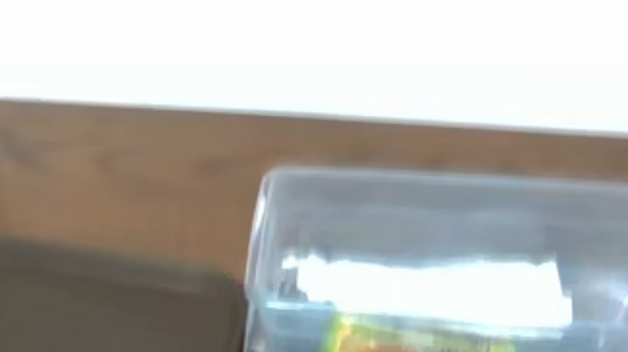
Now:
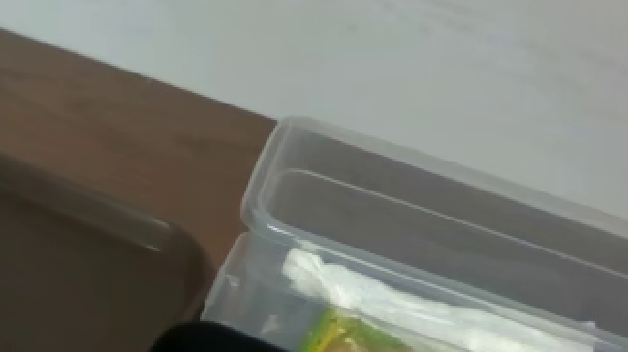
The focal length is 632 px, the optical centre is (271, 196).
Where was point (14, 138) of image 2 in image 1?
[65, 216]
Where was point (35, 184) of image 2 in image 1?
[95, 262]
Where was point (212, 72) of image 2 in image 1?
[205, 89]
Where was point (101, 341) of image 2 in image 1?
out of view
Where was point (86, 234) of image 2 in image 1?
[144, 294]
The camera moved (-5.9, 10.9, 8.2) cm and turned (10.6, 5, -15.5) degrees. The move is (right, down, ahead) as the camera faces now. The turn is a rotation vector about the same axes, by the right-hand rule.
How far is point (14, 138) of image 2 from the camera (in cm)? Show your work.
In image 1: (65, 216)
Lens distortion: small
Corrected for the turn = (65, 216) rotated by (-10.6, -5, 15.5) degrees = (-15, 269)
Parallax in y = 269 − 138 = 131 px
Pixels from centre = 269 − 196 = 73 px
Depth = (focal length × move down − pixels from centre × move ahead) ÷ parallax = (632 × 10.9 − 73 × 8.2) ÷ 131 = (6888.8 − 598.6) ÷ 131 = 6290.2 ÷ 131 = 48.0 cm
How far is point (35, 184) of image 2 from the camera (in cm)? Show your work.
In image 1: (95, 262)
Lens distortion: small
Corrected for the turn = (95, 262) rotated by (-10.6, -5, 15.5) degrees = (0, 325)
Parallax in y = 325 − 184 = 141 px
Pixels from centre = 325 − 196 = 129 px
Depth = (focal length × move down − pixels from centre × move ahead) ÷ parallax = (632 × 10.9 − 129 × 8.2) ÷ 141 = (6888.8 − 1057.8) ÷ 141 = 5831 ÷ 141 = 41.4 cm
